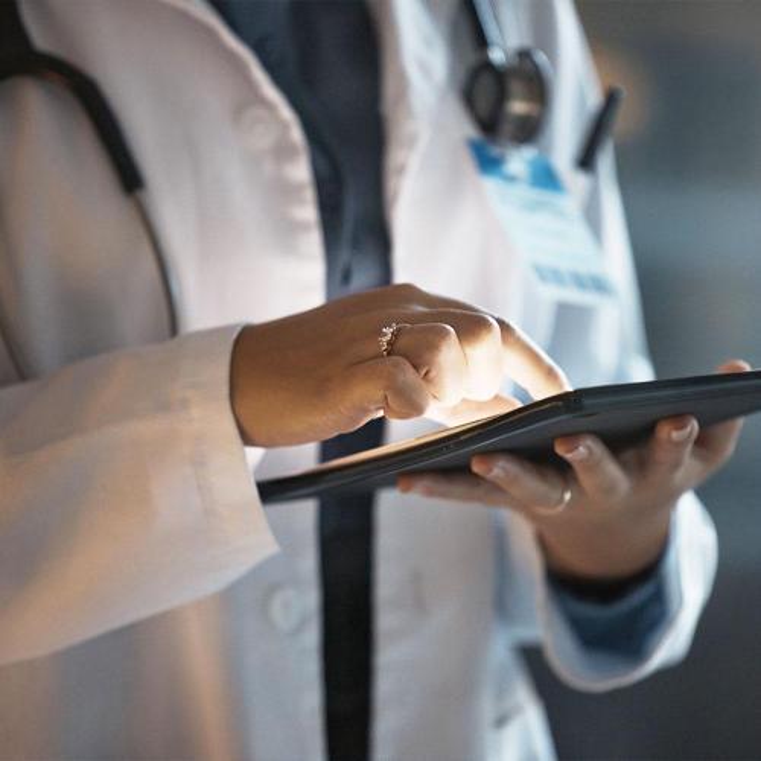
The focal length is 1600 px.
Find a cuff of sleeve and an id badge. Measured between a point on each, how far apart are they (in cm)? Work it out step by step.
Cuff of sleeve: at (222, 451), depth: about 75.4 cm
Id badge: at (544, 224), depth: about 93.9 cm
Gap in the image plane: about 21.1 cm
Depth gap = 93.9 - 75.4 = 18.5 cm
Straight-line distance = sqrt(gap in the image plane^2 + depth gap^2) = sqrt(21.1^2 + 18.5^2) = 28.1 cm
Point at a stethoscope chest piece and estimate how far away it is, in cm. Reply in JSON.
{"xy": [509, 93], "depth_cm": 92.4}
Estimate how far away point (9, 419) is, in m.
0.773
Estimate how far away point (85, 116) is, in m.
0.843
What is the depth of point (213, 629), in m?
0.864
